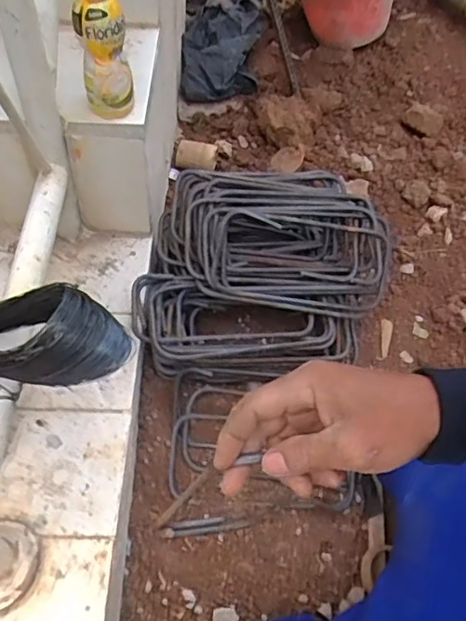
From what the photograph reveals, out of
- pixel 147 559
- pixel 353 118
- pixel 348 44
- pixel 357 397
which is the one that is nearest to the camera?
pixel 357 397

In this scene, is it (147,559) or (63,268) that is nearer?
(147,559)

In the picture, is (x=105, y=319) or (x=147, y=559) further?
(x=147, y=559)

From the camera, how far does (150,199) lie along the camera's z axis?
0.83 m

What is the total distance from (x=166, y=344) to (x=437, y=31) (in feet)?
3.42

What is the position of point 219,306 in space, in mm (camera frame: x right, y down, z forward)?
(-20, -7, 831)

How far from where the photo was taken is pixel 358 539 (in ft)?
2.44

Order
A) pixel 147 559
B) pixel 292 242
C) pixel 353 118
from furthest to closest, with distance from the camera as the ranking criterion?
pixel 353 118 > pixel 292 242 > pixel 147 559

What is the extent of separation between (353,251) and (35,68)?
0.48m

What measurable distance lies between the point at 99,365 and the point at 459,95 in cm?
102.9

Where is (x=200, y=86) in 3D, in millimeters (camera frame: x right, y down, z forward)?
(-69, -475, 1177)

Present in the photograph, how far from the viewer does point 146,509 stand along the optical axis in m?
0.75

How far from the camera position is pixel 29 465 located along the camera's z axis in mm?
686

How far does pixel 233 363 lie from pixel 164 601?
0.967ft

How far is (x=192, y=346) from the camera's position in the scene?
0.76 metres

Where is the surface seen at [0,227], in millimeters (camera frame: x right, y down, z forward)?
(-358, -129, 873)

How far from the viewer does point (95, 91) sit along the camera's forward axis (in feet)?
2.29

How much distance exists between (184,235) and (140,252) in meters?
0.10

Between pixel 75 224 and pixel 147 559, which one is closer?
pixel 147 559

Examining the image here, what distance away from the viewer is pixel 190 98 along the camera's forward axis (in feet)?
3.91

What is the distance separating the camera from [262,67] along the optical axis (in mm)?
1270

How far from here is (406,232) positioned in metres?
1.01

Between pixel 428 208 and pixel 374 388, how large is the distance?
0.76 m
